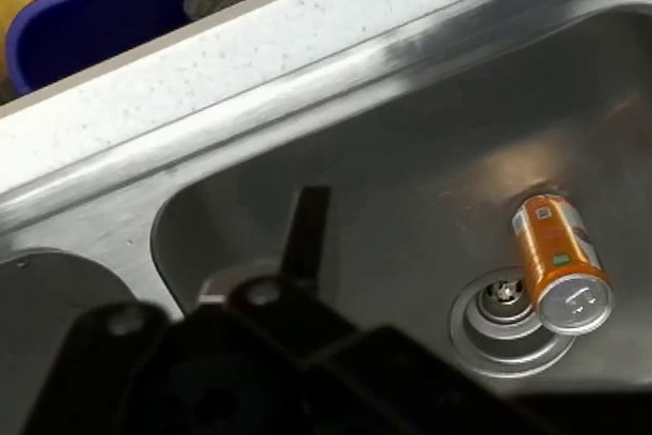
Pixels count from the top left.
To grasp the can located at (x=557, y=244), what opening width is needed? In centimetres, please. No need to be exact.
I'd estimate 5 cm.
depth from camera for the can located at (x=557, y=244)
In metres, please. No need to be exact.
Somewhere near 0.57 m.
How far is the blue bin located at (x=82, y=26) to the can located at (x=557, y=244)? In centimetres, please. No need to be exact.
About 65 cm, straight-line.
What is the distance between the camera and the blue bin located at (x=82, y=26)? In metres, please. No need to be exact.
Somewhere near 0.93 m.
